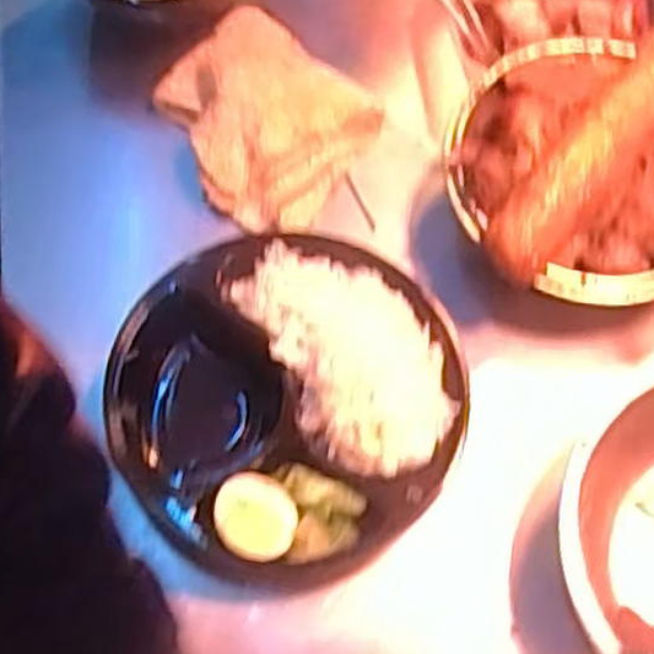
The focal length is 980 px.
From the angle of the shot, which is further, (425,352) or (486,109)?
(486,109)

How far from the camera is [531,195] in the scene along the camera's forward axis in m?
0.588

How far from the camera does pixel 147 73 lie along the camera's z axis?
2.404ft

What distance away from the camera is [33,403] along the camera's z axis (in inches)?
11.93

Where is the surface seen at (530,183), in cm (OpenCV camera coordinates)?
(12.1, -8.4, 59.9)

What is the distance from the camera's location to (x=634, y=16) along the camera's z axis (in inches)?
28.32

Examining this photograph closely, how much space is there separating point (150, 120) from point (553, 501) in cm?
39.4

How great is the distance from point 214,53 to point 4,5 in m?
0.207

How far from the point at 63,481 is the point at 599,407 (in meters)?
0.395

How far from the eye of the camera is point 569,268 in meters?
0.605

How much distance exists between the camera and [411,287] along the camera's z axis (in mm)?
623

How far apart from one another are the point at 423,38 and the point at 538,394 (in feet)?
0.991

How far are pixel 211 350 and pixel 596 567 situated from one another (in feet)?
0.864

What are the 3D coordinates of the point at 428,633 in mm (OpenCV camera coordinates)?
(59, 179, 564)

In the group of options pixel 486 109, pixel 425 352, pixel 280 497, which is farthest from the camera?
pixel 486 109

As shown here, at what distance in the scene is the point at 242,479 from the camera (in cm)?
55.3

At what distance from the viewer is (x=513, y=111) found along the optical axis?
64.9cm

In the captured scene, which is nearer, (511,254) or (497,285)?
(511,254)

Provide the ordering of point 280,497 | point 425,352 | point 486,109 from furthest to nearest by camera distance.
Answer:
point 486,109
point 425,352
point 280,497

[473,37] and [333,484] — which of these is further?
[473,37]

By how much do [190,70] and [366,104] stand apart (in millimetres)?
130

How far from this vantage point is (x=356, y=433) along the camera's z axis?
56.7 cm

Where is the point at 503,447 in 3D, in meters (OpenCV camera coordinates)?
(0.110, 0.076, 0.614)
